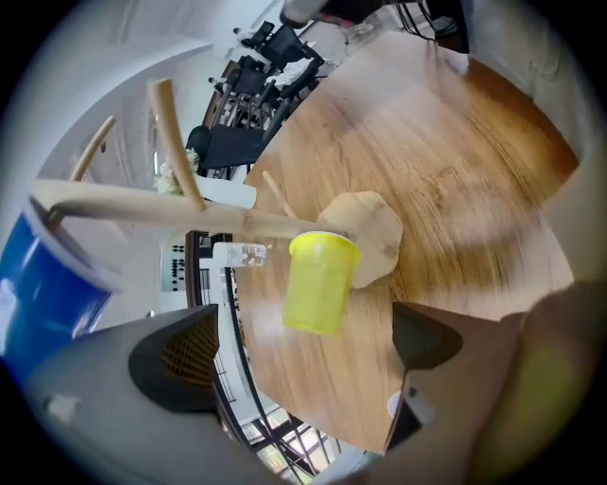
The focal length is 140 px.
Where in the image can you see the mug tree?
(190, 216)

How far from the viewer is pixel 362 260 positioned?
205mm

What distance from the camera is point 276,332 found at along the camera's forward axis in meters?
0.37

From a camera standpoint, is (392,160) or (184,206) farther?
(392,160)

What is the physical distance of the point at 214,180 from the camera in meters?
0.42

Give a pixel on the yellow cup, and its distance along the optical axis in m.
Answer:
(321, 284), 0.102 m

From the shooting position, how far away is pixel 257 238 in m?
0.48

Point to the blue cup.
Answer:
[47,284]

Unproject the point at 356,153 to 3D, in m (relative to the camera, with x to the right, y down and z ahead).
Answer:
(0.092, -0.154, 0.231)

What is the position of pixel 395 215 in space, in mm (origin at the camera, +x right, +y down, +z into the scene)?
(124, -31, 176)

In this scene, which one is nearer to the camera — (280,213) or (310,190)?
(310,190)

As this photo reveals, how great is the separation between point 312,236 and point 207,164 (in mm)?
914

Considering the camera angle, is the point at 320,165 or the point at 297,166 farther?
the point at 297,166

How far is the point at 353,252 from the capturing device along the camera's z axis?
122 mm

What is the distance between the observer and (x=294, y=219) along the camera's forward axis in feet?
0.44

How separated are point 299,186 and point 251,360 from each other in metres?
0.73

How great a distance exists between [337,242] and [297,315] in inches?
2.57

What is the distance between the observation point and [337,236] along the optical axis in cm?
11.4

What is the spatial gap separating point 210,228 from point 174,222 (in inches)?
0.90

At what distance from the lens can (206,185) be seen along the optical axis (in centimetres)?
38.9
